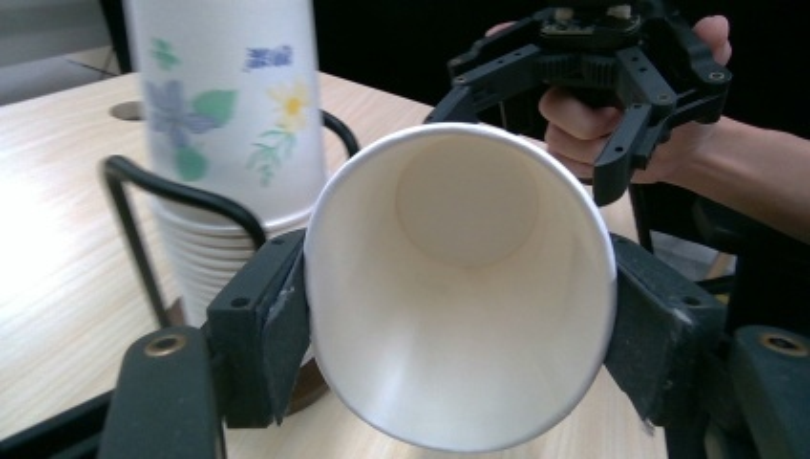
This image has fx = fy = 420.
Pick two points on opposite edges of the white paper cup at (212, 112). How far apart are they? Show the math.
True size: about 5.5 cm
Edges: (147, 118), (319, 104)
Size in the image = sqrt((319 - 147)^2 + (118 - 104)^2) = 173 px
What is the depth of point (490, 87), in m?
0.221
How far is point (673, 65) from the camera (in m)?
0.190
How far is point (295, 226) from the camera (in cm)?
16.1
